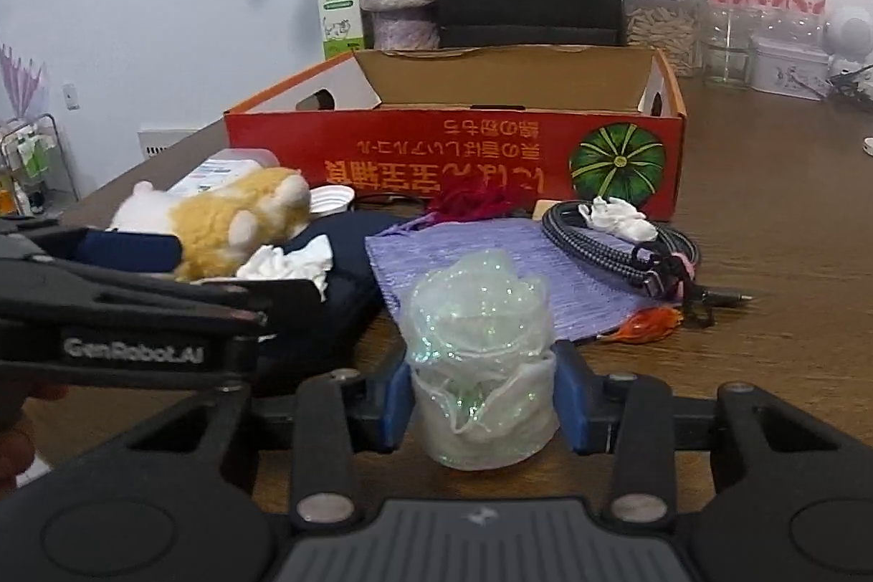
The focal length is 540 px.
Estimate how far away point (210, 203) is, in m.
0.271
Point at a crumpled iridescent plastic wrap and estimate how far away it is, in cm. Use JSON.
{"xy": [476, 340], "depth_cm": 12.9}
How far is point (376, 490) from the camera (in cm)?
18.1
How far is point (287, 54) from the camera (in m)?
1.015
